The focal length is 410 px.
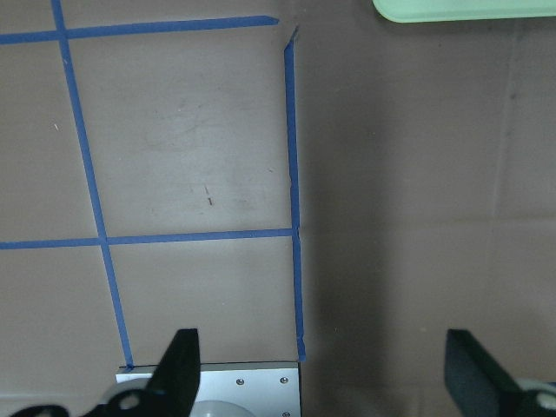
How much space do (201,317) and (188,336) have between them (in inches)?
17.13

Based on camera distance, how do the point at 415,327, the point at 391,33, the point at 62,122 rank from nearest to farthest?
1. the point at 391,33
2. the point at 62,122
3. the point at 415,327

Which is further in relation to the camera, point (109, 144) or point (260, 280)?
point (260, 280)

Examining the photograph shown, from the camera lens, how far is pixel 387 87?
44.7cm

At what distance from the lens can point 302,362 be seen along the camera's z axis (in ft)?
1.856

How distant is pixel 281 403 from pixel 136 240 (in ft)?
0.995

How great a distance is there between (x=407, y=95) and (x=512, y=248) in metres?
0.238

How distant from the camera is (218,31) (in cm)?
42.9

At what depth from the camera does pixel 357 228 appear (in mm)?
501

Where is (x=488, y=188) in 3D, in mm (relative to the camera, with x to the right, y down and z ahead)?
(242, -23, 483)

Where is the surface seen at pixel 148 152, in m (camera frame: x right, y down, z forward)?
(-0.158, -0.064, 0.473)

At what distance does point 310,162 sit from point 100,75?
252mm

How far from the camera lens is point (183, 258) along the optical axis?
51.8 cm

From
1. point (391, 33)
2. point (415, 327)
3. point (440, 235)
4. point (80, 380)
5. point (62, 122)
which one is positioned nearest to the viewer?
point (391, 33)

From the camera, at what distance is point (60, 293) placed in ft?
1.761

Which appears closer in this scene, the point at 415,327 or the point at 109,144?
the point at 109,144

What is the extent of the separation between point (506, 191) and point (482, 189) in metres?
0.028

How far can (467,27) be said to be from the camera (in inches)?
16.76

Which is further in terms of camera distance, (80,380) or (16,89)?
(80,380)

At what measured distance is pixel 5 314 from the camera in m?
0.549

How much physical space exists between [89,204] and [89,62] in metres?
0.166

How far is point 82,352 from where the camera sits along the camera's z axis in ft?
1.861

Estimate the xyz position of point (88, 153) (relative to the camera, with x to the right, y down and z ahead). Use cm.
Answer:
(-23.0, -6.3, 47.4)
